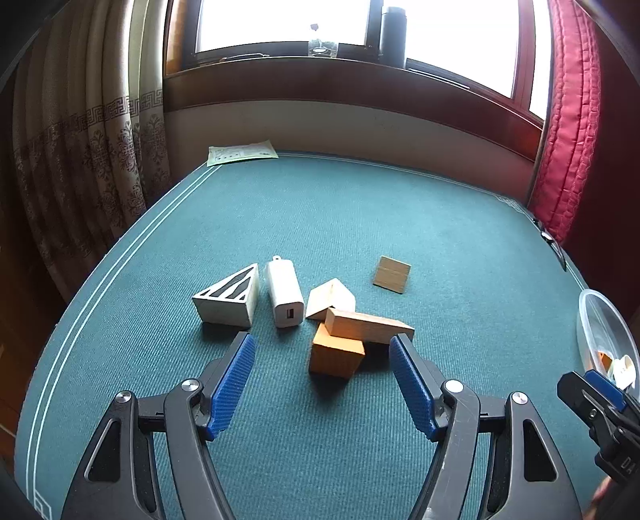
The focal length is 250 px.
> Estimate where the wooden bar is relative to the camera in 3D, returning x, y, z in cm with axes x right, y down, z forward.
(3.1, 3.5, 15.0)
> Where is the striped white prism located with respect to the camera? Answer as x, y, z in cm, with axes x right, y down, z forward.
(-6.2, 1.9, 15.8)
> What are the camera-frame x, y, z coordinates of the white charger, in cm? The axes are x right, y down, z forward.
(-2.4, 1.7, 16.7)
